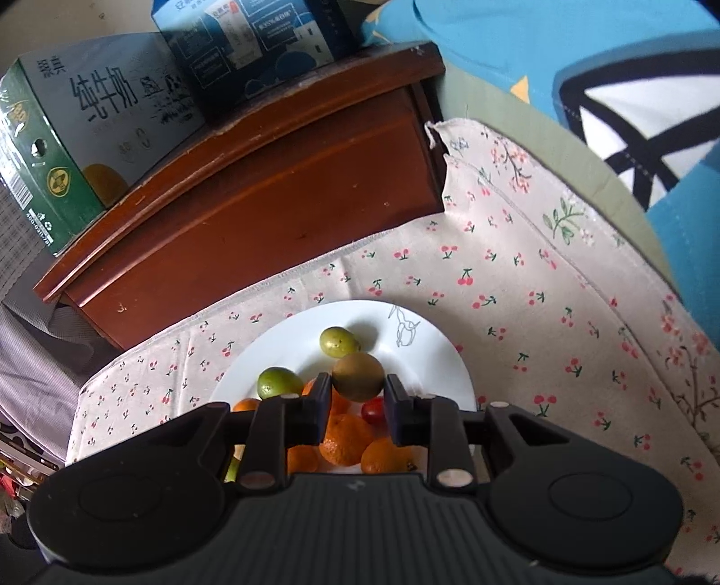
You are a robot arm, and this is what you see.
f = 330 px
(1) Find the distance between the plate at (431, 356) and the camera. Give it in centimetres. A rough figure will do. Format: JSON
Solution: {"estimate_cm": 21}
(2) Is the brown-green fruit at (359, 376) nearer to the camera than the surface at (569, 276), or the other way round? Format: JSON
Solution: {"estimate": "brown-green fruit at (359, 376)"}
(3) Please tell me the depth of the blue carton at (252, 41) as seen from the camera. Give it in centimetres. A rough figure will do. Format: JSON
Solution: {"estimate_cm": 34}
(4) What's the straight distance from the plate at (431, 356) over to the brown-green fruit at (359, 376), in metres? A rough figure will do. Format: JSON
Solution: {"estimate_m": 0.09}
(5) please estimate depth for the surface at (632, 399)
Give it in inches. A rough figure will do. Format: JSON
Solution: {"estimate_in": 5}
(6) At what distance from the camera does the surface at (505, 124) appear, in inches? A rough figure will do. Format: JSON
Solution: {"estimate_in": 7}
